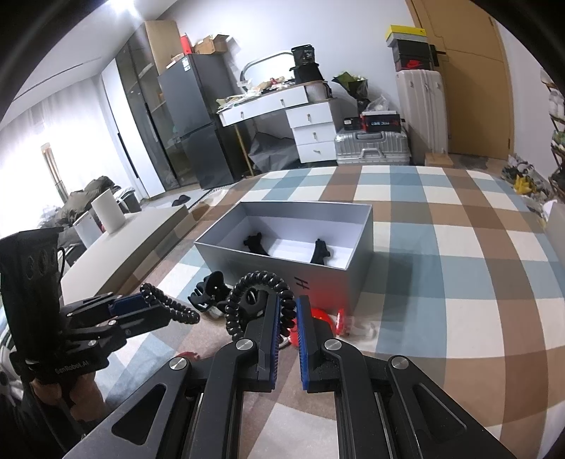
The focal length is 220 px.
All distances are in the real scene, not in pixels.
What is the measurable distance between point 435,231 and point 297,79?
1.590 metres

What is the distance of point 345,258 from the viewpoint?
24.5 cm

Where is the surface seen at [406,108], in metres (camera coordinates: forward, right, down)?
(1.084, 0.784, -0.914)

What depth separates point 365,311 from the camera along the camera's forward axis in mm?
188

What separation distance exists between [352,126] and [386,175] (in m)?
1.055

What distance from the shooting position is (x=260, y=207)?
27.6cm

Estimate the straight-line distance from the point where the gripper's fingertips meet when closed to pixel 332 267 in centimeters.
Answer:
4.4

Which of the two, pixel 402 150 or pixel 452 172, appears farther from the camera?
pixel 402 150

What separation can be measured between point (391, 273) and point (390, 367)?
0.167 m

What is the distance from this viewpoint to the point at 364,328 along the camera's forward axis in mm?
175

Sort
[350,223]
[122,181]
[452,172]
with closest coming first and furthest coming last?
[350,223] → [452,172] → [122,181]

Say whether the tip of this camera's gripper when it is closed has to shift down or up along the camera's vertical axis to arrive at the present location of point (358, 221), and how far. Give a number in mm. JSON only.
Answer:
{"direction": "up", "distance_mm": 62}

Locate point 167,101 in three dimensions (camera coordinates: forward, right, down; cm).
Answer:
(154.2, -120.1, -142.1)

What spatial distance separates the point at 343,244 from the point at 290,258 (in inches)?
2.67

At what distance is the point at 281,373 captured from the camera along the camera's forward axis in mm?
160

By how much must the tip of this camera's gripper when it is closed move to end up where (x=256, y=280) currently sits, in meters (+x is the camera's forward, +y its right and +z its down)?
(0.006, -0.022, -0.014)

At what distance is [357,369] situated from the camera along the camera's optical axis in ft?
0.215

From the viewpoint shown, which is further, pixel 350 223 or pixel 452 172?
pixel 452 172

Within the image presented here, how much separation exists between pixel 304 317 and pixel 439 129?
1575 millimetres

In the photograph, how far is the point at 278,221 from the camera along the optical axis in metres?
0.278

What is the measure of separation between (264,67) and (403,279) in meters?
2.131

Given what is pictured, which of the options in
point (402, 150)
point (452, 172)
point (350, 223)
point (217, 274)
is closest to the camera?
point (217, 274)

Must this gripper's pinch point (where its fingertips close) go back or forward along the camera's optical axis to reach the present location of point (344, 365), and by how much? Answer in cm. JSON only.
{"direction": "back", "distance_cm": 6.1}

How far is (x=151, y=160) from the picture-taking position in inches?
89.12

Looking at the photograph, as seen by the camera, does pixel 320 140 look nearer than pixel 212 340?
No

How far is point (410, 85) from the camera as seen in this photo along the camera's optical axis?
92.7cm

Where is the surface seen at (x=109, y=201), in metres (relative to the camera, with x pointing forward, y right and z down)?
(0.466, -0.526, -0.129)
